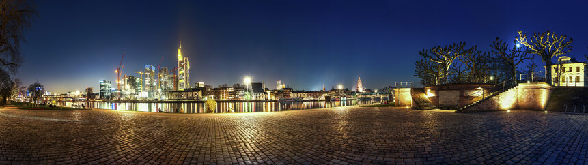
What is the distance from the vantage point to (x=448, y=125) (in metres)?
11.0

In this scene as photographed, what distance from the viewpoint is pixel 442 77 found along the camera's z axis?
34.0 m

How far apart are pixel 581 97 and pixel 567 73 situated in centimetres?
5231

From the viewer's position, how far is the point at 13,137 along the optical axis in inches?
318

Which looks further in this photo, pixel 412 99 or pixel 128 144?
pixel 412 99

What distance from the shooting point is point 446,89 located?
22632mm

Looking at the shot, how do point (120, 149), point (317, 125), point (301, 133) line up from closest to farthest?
point (120, 149) → point (301, 133) → point (317, 125)

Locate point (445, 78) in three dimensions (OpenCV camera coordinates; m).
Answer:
(20.58, -0.62, 29.63)

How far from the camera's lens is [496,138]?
762cm

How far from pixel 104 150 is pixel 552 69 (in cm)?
8686

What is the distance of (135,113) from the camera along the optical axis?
1950 centimetres

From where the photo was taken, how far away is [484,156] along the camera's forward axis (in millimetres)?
5410

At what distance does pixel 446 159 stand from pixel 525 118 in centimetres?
1316

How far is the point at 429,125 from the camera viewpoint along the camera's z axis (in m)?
11.1

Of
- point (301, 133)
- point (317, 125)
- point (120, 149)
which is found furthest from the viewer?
point (317, 125)

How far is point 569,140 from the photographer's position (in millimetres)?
7158

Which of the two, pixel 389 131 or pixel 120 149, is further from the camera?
pixel 389 131

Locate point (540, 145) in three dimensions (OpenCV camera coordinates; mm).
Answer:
(7343, 1878, 6467)

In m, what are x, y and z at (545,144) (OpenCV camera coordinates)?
(7.58, 1.88, 6.55)

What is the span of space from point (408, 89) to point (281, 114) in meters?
18.2

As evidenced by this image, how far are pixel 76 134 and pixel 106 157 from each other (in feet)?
15.6

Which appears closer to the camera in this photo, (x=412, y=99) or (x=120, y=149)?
(x=120, y=149)

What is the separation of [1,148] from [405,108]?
91.4 feet
